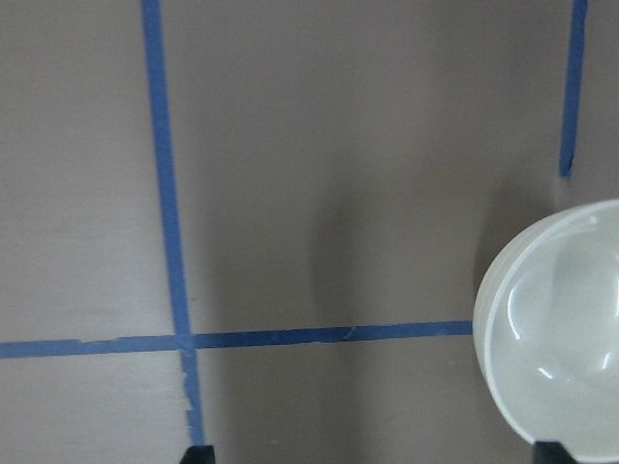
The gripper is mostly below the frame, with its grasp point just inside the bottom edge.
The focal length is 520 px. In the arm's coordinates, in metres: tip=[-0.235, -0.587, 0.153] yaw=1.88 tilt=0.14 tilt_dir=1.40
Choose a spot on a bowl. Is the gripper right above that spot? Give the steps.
Bowl: pixel (578, 312)
Going straight down, the gripper lands at: (317, 312)
Error right in the image ≈ 0.174 m
Error up in the image ≈ -0.008 m
Image right, in the arm's axes = (cos(yaw), sin(yaw)) = (cos(1.88), sin(1.88)) = (-0.304, 0.953)
Image up, in the arm's axes = (-sin(yaw), cos(yaw)) = (-0.953, -0.304)
Move = error right × image right + error up × image up = 0.174 × (-0.304, 0.953) + (-0.008) × (-0.953, -0.304) = (-0.045, 0.168) m
Target = tip + move = (-0.235, -0.587) + (-0.045, 0.168) = (-0.280, -0.419) m
Length of the move = √((-0.045)² + 0.168²) = 0.174 m
Lined up (within 0.02 m)? 0.174 ≥ 0.02, so no
